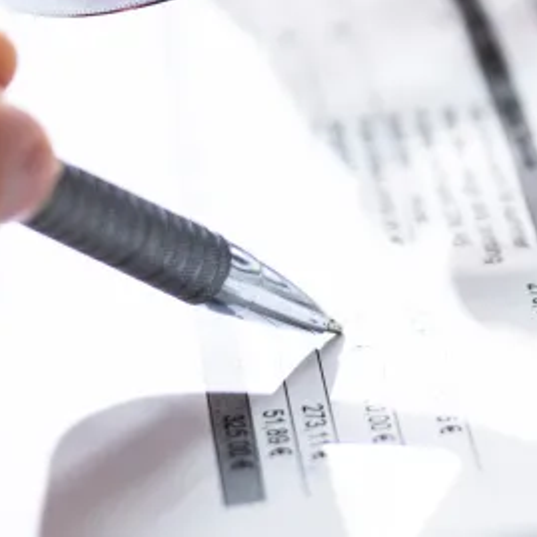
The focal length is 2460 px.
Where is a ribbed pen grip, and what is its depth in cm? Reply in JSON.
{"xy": [134, 236], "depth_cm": 29.8}
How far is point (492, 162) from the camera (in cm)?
35.4
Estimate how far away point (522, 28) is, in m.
0.39
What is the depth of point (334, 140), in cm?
36.3
